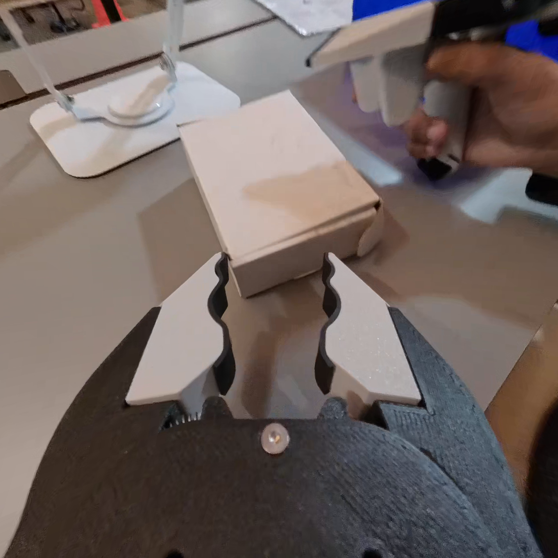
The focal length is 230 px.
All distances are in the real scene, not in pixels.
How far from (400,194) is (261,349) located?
0.674 feet

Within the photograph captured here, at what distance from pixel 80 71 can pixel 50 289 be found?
37.0 cm

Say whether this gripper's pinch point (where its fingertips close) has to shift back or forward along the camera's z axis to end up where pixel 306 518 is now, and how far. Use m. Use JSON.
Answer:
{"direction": "back", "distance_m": 0.113}

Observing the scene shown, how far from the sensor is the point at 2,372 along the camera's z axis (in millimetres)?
160

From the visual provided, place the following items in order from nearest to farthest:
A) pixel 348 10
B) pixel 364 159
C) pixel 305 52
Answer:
pixel 364 159 < pixel 305 52 < pixel 348 10

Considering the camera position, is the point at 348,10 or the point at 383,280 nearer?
the point at 383,280

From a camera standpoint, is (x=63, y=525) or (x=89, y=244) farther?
(x=89, y=244)

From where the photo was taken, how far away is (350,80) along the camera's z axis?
34.3 centimetres

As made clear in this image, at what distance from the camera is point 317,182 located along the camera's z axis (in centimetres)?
16.7

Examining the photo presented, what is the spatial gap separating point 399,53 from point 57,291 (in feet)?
0.97

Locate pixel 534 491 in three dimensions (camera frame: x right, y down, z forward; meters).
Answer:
(0.194, 0.162, 0.178)

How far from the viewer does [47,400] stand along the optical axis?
153 mm

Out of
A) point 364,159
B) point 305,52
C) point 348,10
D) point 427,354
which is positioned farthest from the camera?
point 348,10

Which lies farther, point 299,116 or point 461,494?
point 299,116

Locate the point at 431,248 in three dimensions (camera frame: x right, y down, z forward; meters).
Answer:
(0.136, -0.027, 0.208)

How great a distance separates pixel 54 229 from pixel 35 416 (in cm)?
15.8

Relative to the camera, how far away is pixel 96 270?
0.20 meters

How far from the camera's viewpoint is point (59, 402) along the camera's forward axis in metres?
0.15

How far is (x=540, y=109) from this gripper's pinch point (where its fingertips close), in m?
0.20

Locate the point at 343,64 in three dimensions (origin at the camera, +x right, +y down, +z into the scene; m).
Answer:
(0.101, -0.334, 0.365)

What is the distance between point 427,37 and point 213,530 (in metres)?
0.22

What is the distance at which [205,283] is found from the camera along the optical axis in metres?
0.10

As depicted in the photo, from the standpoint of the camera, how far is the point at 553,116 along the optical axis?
15.9 centimetres

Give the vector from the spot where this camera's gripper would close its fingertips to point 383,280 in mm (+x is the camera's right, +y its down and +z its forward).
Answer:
(86, 16, 41)

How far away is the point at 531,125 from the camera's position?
168mm

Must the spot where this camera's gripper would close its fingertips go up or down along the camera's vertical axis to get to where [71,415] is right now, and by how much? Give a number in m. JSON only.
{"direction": "down", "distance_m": 0.048}

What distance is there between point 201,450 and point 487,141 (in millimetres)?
285
